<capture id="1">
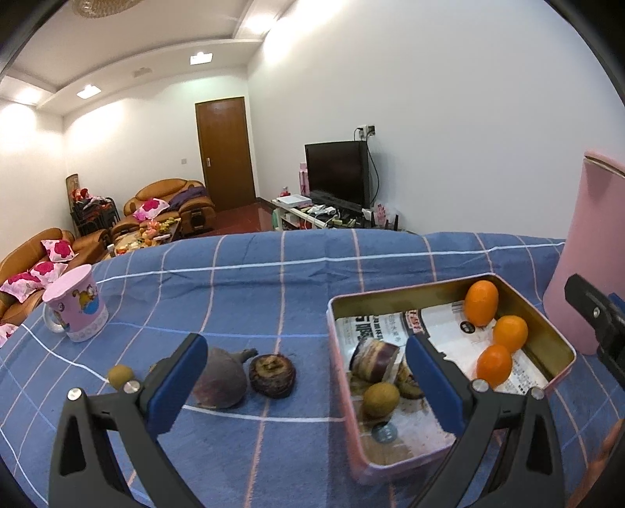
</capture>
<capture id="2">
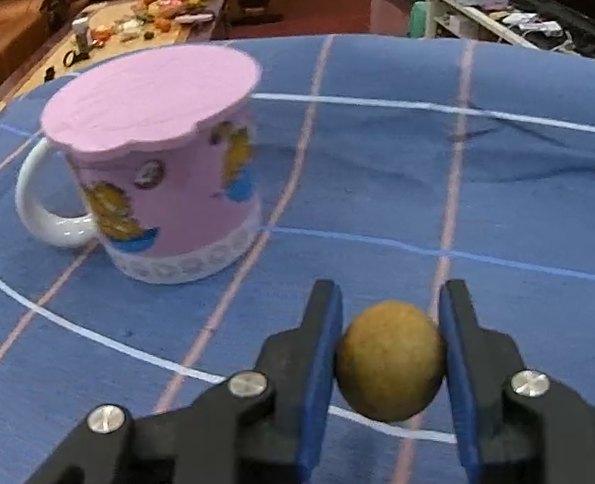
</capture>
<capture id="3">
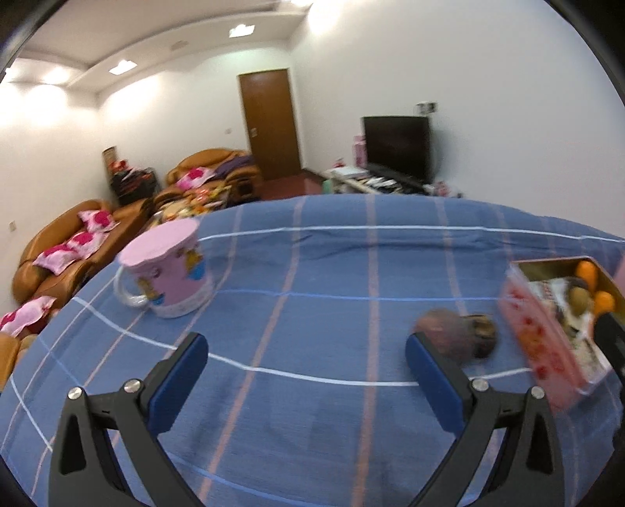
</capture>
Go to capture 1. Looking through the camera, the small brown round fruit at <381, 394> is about 14.1 cm away.
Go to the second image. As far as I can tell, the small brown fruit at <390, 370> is 10.1 cm from the camera.
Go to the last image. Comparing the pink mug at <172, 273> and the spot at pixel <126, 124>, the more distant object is the spot at pixel <126, 124>.
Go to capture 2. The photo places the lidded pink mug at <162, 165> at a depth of 17.4 cm.
